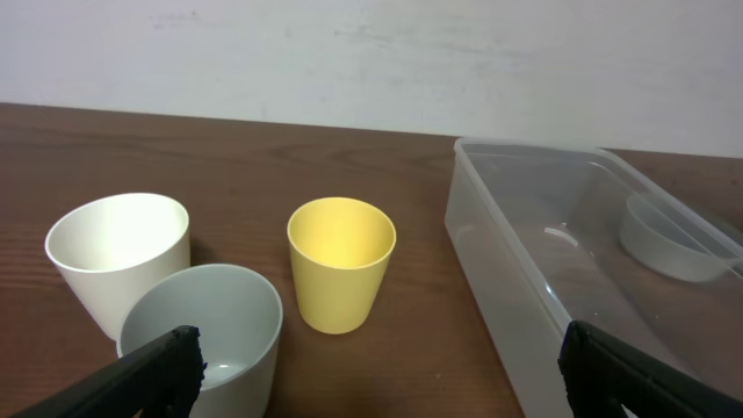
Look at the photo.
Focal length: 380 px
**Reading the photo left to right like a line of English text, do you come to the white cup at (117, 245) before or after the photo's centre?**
before

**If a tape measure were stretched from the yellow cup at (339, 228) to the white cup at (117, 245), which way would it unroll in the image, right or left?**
left

